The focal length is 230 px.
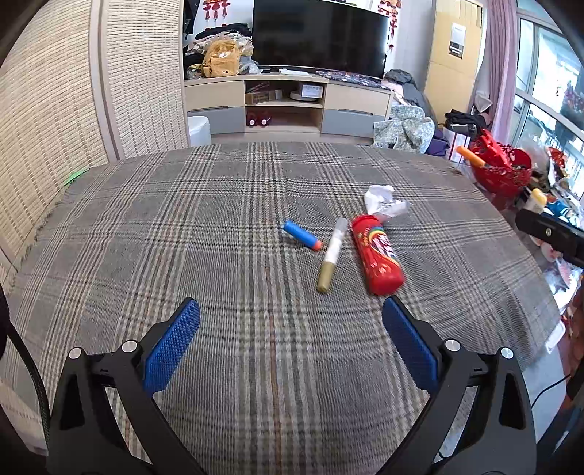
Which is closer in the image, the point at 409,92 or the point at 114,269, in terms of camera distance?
the point at 114,269

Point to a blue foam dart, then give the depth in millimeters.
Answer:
[303,240], 235 millimeters

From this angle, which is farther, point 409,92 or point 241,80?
point 409,92

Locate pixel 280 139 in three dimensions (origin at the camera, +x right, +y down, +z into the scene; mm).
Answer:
(-78, -648, 1425)

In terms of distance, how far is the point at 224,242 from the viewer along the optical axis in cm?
24.0

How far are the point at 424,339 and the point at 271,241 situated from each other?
195 mm

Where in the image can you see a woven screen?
(54, 109)

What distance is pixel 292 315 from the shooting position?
18.6cm

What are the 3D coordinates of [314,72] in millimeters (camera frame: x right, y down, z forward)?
(160, -1205, 1346)

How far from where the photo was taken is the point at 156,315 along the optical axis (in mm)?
170

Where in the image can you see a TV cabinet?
[284, 106]

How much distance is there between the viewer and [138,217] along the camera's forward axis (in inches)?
10.24

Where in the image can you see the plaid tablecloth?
[182,227]

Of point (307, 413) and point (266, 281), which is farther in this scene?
point (266, 281)

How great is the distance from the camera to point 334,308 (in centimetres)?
19.3

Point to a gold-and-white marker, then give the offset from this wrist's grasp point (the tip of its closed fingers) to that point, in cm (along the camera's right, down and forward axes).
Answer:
(330, 256), offset (3.8, -1.4, 9.1)

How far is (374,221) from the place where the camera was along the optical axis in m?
0.240

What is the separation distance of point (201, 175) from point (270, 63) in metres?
1.498

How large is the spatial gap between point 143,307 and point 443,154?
1.770 m

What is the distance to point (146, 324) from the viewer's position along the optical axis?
0.161 metres

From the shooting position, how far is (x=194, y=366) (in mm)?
144

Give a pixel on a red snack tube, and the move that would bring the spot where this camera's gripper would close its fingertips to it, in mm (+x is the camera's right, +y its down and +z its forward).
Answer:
(377, 254), offset (83, -16, 77)

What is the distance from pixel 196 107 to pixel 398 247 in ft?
4.694
